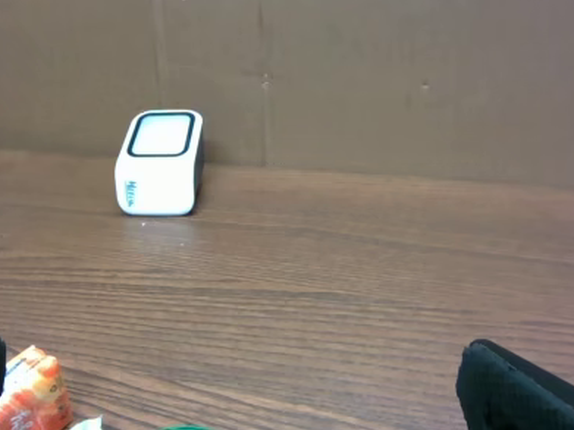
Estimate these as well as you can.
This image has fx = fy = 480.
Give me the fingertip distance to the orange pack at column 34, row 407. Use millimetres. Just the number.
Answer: 228
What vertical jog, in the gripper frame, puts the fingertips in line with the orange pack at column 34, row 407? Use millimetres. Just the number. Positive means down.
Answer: 155
